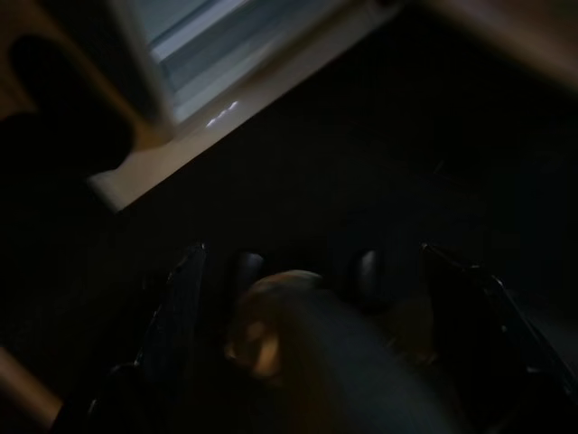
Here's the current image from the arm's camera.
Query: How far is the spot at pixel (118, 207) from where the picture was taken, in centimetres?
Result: 59.9cm
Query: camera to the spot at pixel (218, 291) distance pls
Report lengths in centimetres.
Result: 65.0cm
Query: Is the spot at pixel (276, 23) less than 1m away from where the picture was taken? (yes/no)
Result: Yes
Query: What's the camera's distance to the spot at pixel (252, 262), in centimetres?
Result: 66.2cm
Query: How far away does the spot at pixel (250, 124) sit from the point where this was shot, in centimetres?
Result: 63.8cm
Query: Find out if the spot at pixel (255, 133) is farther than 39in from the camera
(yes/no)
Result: No
